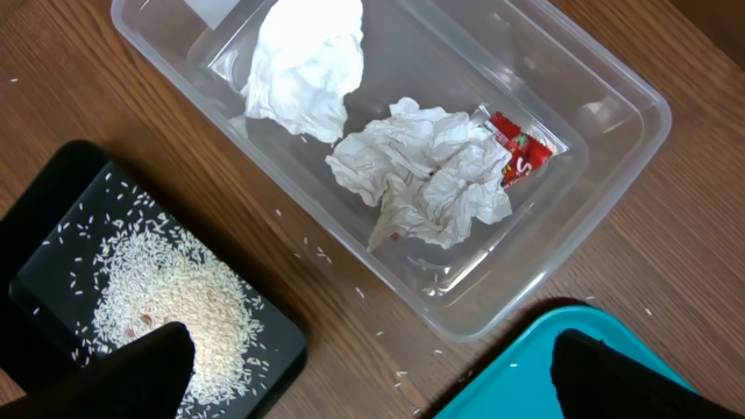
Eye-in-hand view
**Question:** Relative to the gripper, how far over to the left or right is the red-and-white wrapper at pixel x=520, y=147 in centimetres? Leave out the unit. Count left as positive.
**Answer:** -10.9

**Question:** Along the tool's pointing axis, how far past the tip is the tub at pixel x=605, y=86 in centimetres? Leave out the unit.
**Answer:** 17.0

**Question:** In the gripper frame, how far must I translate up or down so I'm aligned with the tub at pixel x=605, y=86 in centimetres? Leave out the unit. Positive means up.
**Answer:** +3.9

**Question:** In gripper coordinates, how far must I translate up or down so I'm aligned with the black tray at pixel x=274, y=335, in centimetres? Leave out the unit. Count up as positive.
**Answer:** -16.7

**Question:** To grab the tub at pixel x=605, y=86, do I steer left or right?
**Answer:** right

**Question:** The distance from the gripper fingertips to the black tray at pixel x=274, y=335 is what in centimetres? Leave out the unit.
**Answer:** 25.5

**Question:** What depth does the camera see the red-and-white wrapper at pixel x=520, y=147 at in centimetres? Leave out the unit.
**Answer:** 27.8

